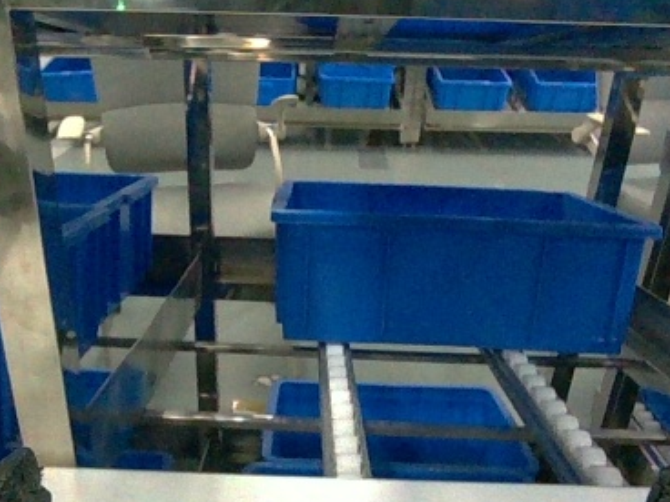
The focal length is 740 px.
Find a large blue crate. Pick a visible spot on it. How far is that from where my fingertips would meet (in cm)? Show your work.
Where the fingertips would meet: at (349, 472), depth ≈ 10.1 cm
Large blue crate: at (523, 293), depth ≈ 91.0 cm
Forward = object depth - fingertip depth = 91.0 - 10.1 = 80.9 cm
Right of the fingertips ≈ 28.7 cm
Down from the fingertips ≈ -3.9 cm
Straight-line distance = √(forward² + right² + down²) = √(80.9² + 28.7² + (-3.9)²) = 85.9 cm
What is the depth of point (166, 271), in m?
1.210
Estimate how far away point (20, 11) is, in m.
0.399
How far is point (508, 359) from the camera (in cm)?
91.6
